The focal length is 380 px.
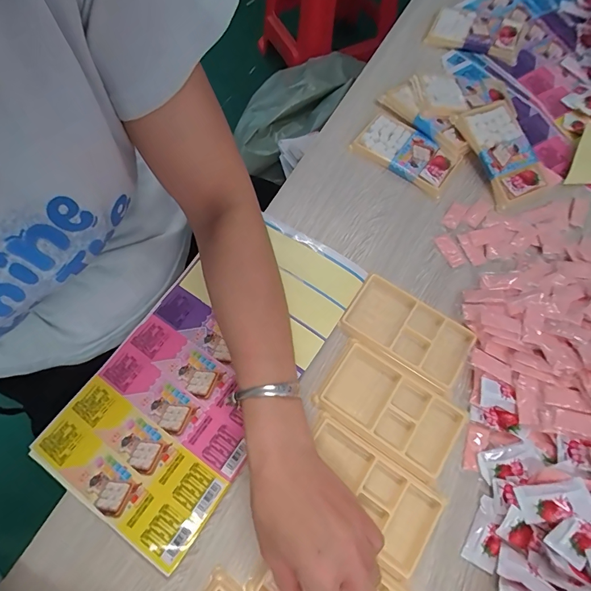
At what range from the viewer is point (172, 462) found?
1.141 ft

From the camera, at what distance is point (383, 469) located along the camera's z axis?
0.360 metres

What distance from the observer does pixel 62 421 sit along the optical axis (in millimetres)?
366

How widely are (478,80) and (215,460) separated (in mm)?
624

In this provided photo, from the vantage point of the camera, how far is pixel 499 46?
59.7cm

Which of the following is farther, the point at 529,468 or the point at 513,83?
the point at 513,83

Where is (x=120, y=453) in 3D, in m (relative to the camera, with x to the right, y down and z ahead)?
(-0.162, 0.146, 0.353)

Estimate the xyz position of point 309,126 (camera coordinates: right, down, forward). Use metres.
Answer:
(0.041, -0.497, 1.123)

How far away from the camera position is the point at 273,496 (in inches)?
10.75

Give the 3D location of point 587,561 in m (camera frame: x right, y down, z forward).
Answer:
(0.236, 0.215, 0.309)

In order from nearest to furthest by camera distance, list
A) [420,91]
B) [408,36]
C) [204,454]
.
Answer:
[204,454] < [420,91] < [408,36]

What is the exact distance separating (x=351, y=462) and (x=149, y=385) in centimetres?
21.1

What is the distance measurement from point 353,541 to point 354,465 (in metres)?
0.100

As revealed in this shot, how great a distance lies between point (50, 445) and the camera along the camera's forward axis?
35.7 centimetres

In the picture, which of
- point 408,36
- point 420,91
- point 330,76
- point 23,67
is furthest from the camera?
point 330,76

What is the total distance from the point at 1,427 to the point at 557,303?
125.5cm

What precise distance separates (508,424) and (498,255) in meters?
0.196

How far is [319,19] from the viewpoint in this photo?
122.7cm

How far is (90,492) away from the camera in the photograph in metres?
0.340

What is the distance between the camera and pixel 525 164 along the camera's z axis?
1.610 ft

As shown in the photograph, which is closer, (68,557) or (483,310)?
(68,557)

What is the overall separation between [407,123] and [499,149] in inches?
4.77

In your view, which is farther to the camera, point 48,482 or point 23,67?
point 48,482
